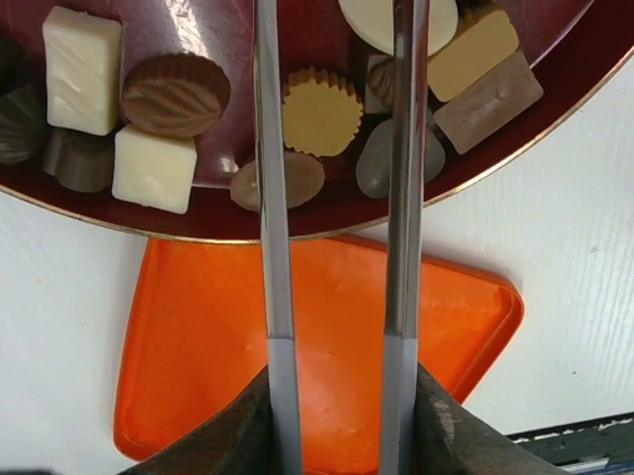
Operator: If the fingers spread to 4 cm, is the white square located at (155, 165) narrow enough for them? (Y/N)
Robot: Y
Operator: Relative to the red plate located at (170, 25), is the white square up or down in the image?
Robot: down
